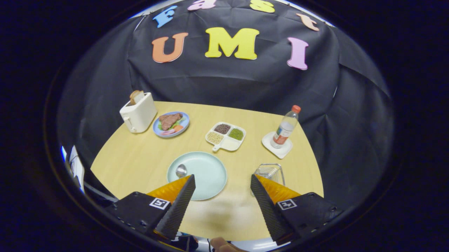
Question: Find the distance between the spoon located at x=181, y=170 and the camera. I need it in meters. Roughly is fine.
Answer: ~0.34 meters

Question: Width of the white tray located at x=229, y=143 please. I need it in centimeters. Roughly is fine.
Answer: ~16 centimeters

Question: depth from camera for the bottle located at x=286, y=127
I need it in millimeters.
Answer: ~381 millimeters

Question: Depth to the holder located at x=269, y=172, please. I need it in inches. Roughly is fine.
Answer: ~13 inches

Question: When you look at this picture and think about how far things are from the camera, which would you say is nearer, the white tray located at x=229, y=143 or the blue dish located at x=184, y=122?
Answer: the white tray

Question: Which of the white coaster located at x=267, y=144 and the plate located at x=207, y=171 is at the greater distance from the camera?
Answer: the white coaster

